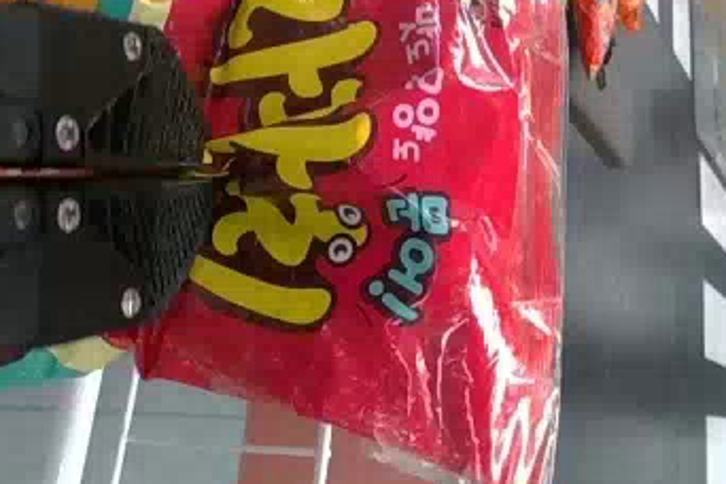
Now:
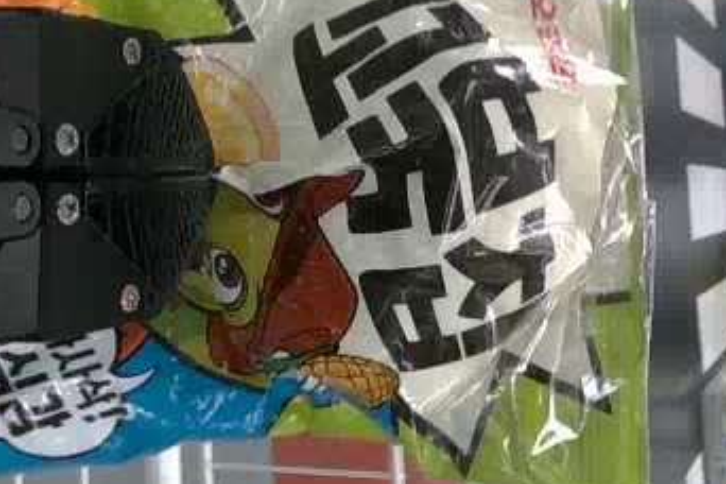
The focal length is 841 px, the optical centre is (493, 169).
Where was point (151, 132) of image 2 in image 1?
on the gripper
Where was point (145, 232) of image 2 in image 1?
on the gripper
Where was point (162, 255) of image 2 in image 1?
on the gripper
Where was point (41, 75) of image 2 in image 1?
on the gripper
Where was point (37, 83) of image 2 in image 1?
on the gripper
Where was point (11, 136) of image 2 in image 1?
on the gripper
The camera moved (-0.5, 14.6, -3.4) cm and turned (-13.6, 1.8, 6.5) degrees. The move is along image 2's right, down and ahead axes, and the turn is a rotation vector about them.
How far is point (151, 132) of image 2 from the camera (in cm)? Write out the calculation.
Same point in image 1: it moves with the camera, so can't triangulate
Estimated depth ≈ 14.6 cm
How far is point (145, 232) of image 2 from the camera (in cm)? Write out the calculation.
Same point in image 1: it moves with the camera, so can't triangulate
Estimated depth ≈ 14.7 cm
